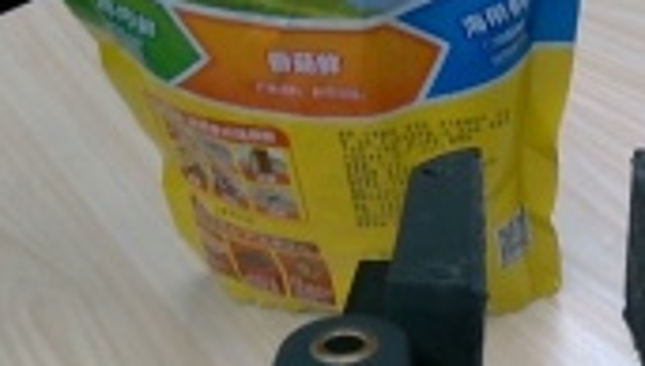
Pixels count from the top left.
Query: From this vantage point, how far off is the spot at pixel (537, 81)? Answer in centimeters. Answer in JSON.
Result: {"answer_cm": 21.6}
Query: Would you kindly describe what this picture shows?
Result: A mostly yellow printed packet with green, orange and blue panels stands on a light wood-grain surface, with dark gripper parts in front of it and at the right edge.
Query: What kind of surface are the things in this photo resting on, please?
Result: They are on a pale surface with a wood-grain look.
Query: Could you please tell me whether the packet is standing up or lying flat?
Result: Standing upright
Query: From this vantage point, how far off is the spot at pixel (341, 356)? Answer in centimeters. Answer in JSON.
Result: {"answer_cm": 6.9}
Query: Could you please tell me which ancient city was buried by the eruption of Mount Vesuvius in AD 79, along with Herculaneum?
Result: The city was Pompeii.
Query: Quick one: depth of the pouch at (311, 32)? Answer in centimeters. Answer in JSON.
Result: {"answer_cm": 21.1}
